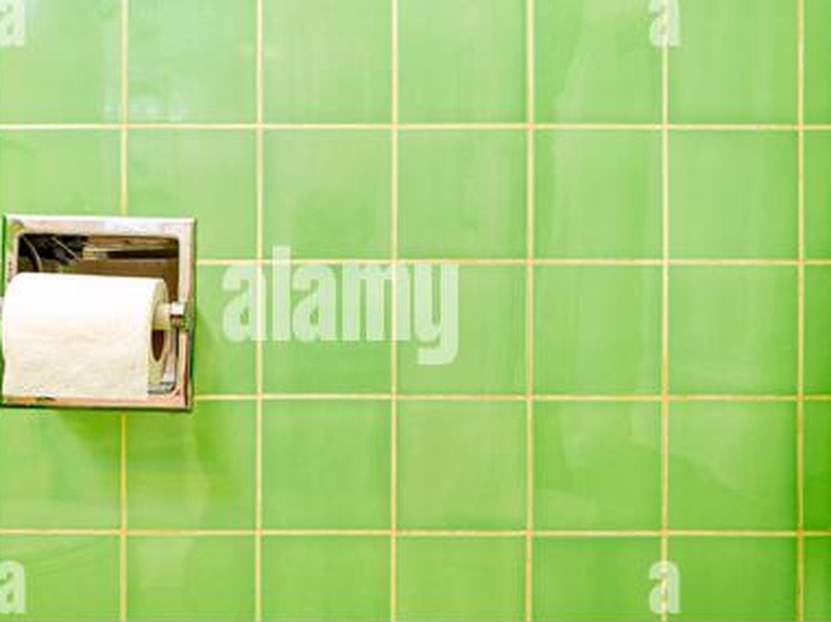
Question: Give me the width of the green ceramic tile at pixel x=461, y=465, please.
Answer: 12.1 centimeters

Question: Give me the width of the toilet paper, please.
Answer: 12.7 centimeters

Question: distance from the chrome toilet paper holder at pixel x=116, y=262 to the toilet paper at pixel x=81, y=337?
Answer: 9.0 centimeters

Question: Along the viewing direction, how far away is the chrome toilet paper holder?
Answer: 101.3 centimeters

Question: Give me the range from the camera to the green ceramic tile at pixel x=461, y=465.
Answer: 103.9 centimeters

